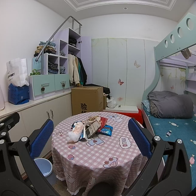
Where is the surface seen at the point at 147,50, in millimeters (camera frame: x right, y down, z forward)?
(1065, -961, 1561)

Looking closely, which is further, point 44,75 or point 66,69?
point 66,69

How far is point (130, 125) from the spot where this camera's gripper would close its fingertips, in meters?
0.055

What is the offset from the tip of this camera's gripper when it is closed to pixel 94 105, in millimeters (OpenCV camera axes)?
(-48, 74, 1250)

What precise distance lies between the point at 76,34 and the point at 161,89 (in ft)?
7.077

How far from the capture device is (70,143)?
0.406 m

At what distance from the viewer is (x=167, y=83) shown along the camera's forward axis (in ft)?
5.199

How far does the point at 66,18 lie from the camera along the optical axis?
158.2 centimetres

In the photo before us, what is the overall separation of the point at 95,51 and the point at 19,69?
158.9 cm

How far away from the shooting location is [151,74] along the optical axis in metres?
1.667

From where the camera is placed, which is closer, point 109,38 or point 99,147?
point 99,147

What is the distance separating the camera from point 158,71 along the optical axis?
1.585 meters

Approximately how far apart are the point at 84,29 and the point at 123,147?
240.3 centimetres

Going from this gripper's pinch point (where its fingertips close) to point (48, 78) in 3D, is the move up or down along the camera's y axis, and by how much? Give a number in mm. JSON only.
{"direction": "up", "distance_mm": 274}

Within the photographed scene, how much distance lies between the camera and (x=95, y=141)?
0.441 m

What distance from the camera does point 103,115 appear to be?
2.492 ft

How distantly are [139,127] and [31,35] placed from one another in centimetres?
171.2

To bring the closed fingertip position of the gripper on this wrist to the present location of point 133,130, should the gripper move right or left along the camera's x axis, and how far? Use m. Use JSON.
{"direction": "right", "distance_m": 0.054}

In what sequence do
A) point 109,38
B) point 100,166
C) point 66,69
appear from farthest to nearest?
1. point 109,38
2. point 66,69
3. point 100,166

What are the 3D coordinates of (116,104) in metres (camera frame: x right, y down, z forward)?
(0.384, 0.146, 1.942)

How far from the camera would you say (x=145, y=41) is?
59.99 inches

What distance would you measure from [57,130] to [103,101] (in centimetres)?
115.7

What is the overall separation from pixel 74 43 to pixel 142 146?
2107mm

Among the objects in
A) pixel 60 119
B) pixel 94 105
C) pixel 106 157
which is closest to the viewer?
pixel 106 157

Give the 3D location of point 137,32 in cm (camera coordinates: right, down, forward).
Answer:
(89.1, -139.1, 152.5)

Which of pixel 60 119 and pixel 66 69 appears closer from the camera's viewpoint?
pixel 60 119

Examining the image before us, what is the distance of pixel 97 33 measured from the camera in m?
1.758
